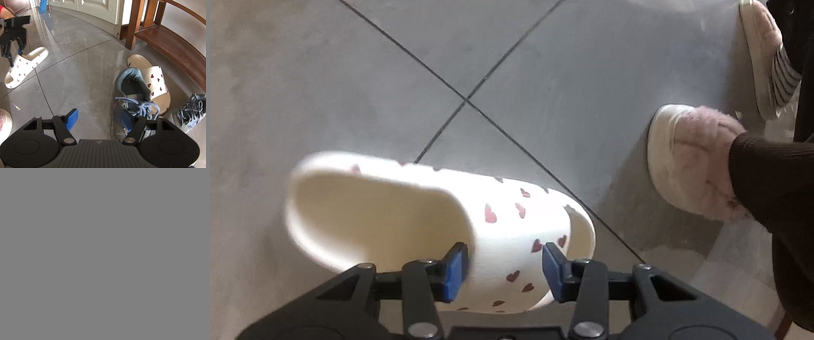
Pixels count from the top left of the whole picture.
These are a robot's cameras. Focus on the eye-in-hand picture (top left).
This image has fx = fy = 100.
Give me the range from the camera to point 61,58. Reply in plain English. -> The z-distance from the camera to point 61,58 is 401 millimeters.
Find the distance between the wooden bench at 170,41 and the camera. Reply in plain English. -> From where the picture was taken, the wooden bench at 170,41 is about 362 millimeters away.
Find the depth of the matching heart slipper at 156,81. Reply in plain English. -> From where the picture was taken, the matching heart slipper at 156,81 is about 252 millimeters away.
